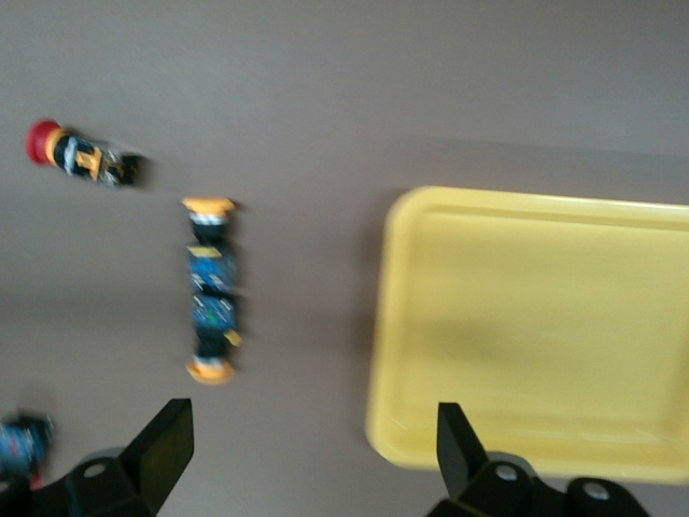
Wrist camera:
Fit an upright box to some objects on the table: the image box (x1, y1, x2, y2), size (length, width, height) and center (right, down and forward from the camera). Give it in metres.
- toy with red cap: [25, 118, 139, 186]; [0.090, 0.035, 0.032]; [-0.217, -0.085, 0.344] m
- blue black toy figure: [183, 198, 240, 385]; [0.168, 0.045, 0.025]; [-0.118, 0.032, 0.371] m

